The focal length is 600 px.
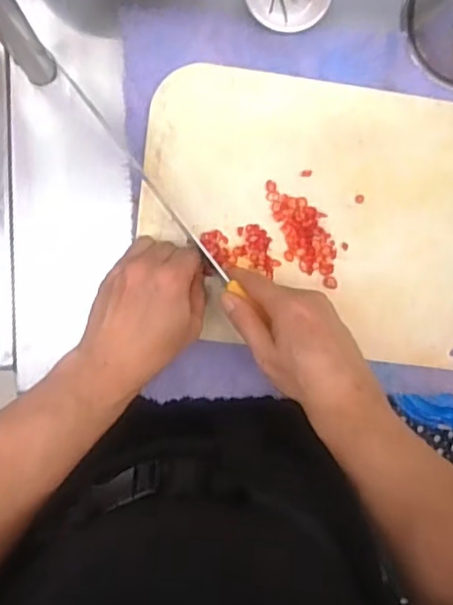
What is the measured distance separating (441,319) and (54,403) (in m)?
0.336

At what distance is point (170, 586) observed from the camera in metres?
0.313

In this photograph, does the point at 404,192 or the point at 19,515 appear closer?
the point at 19,515

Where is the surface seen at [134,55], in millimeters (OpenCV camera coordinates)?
(-78, -210, 510)

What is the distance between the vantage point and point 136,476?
15.80 inches

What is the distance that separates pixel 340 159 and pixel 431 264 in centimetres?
12.0

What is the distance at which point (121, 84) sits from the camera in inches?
20.28

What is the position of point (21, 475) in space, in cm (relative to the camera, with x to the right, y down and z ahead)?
(-12.7, 10.7, 37.5)

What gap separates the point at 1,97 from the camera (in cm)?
51.5

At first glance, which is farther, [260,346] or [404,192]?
[404,192]

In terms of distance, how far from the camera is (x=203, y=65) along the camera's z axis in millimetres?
504

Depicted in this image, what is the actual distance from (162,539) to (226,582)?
0.159 ft

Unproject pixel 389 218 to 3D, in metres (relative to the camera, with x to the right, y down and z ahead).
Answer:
(0.142, -0.073, 0.525)

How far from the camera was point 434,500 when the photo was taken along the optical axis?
1.244 ft

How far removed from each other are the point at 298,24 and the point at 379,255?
208mm

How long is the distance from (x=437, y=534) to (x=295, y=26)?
0.404 m

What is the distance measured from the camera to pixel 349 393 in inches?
16.80

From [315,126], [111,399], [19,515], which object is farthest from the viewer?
[315,126]

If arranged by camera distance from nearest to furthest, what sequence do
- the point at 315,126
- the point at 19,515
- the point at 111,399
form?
the point at 19,515 < the point at 111,399 < the point at 315,126

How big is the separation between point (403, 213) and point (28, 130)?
0.333 m

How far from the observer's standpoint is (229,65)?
51.2cm

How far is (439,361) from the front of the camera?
540 mm

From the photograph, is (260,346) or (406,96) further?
(406,96)
